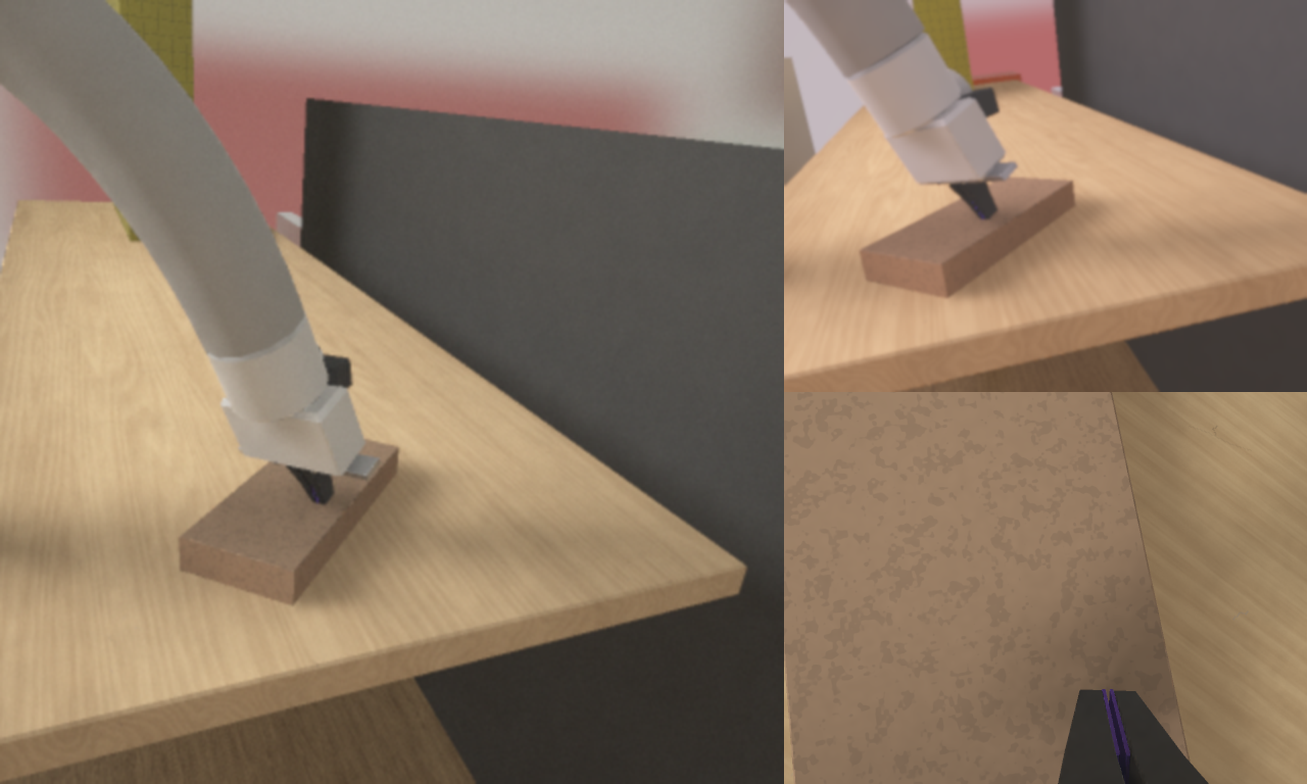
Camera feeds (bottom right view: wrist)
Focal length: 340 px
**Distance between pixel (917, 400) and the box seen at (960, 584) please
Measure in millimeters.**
About 50mm

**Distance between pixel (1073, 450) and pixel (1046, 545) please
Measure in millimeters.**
About 27mm

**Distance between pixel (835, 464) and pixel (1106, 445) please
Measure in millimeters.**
About 69mm

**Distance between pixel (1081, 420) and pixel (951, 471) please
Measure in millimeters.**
About 38mm

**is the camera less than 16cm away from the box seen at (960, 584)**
Yep

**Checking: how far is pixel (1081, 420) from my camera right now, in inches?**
About 3.6in

